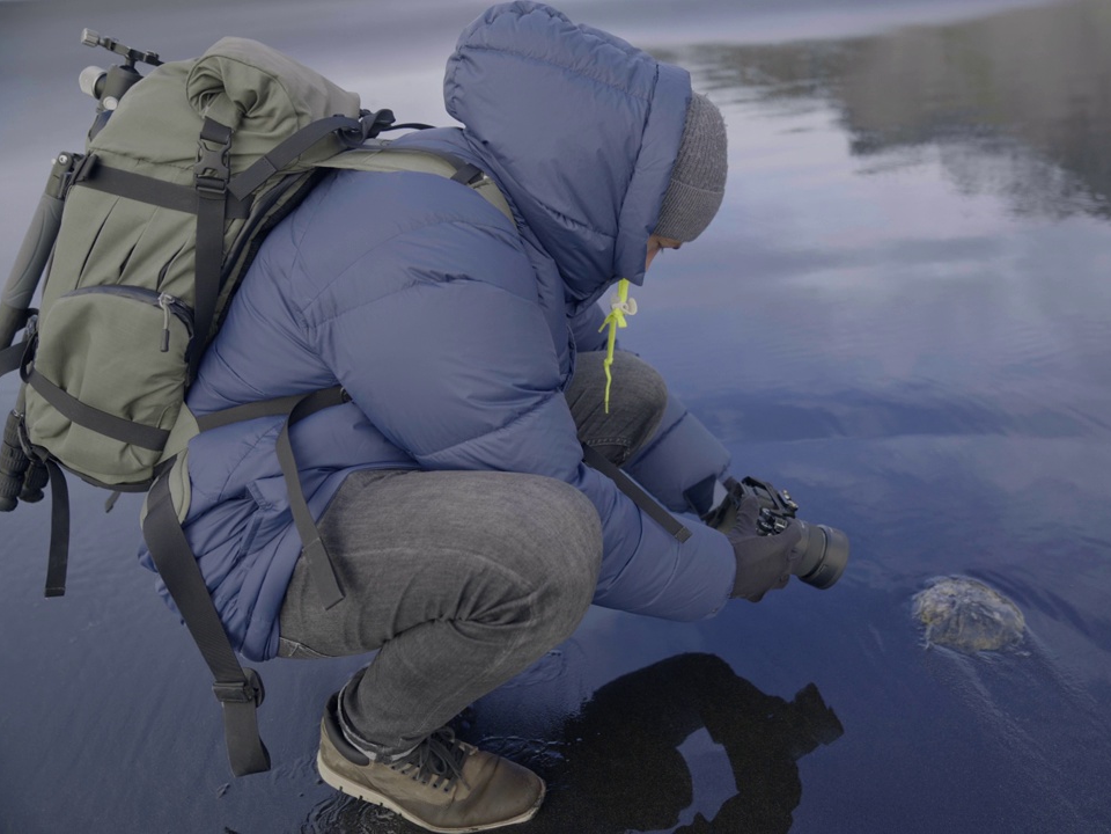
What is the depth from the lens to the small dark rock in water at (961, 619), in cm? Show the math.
Edges: (911, 614), (1023, 614)
Real size across the view ≈ 24.6 cm
Size in pixels = 1023 − 911 = 112 px
Focal length ≈ 1060 px
Depth = focal length × real size ÷ size in pixels = 1060 × 24.6 ÷ 112 = 232.8 cm
